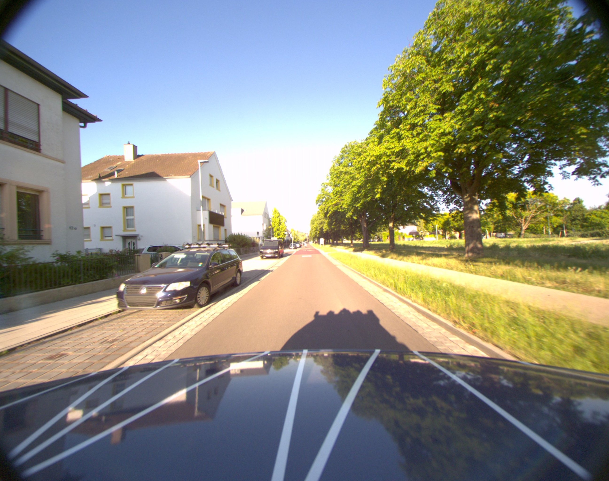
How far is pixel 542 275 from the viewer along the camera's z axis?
19.4 feet

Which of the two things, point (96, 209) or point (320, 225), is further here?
point (320, 225)

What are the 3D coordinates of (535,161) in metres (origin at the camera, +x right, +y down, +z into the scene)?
(9.99, -3.55, 9.32)

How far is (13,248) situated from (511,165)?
2196cm

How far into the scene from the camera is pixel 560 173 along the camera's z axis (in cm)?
1023

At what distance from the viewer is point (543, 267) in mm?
6581

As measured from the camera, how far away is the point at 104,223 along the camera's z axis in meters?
18.6

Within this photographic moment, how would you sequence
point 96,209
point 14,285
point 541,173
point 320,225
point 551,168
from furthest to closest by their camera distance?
point 320,225
point 96,209
point 541,173
point 551,168
point 14,285

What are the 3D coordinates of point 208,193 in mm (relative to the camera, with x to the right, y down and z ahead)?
(-9948, -5007, 21789)

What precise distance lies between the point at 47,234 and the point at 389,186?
63.1 ft

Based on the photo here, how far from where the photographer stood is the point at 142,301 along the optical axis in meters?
4.43

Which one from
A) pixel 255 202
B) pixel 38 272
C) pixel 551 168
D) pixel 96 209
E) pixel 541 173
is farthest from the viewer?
pixel 255 202

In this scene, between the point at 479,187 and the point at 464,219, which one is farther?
the point at 479,187

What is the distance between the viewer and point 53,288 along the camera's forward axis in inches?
243

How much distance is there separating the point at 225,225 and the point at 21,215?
60.5ft

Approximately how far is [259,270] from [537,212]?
55.3 m

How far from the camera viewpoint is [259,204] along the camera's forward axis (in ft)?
166

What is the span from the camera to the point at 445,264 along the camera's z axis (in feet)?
30.9

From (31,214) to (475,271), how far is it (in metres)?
15.7

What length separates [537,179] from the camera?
936cm

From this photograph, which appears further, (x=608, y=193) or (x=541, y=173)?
(x=608, y=193)

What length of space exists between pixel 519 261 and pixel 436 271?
2.95 m

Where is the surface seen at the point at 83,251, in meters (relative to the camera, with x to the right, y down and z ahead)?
(-9.95, 0.38, 9.55)
